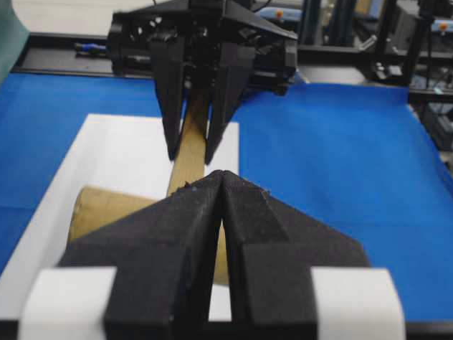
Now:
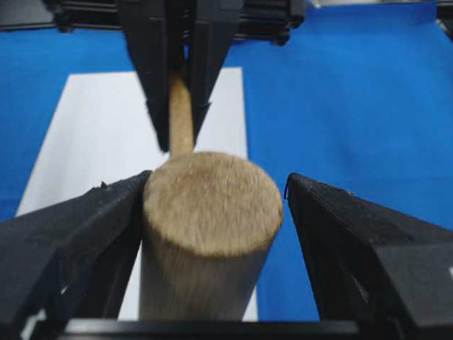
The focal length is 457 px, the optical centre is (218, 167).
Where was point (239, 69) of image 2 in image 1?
[238, 123]
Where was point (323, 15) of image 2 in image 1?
[312, 90]
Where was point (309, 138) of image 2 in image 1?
[293, 185]
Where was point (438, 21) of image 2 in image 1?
[408, 105]
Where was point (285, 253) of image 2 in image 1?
hidden
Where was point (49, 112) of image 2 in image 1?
[67, 141]
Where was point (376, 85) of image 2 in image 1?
[353, 150]
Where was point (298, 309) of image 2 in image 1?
hidden
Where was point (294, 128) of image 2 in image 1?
[281, 176]
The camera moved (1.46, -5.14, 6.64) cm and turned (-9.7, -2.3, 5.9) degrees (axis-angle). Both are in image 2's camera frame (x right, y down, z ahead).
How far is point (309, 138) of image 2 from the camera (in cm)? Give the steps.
In image 1: (293, 185)
Lens distortion: small
Without the rotation = (293, 185) rotated by (9.7, 2.3, -5.9) degrees = (310, 98)
Disparity in y = 98 - 138 = -40 px
Pixels from centre = 98 - 167 = -69 px
Depth = (focal length * move down - pixels from centre * move ahead) / disparity = (457 * (-5.14) - (-69) * 6.64) / (-40) = (-2348.98 - (-458.16)) / (-40) = -1890.82 / (-40) = 47.3 cm
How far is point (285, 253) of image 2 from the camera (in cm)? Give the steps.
In image 1: hidden, so can't triangulate
Depth ≈ 38.2 cm
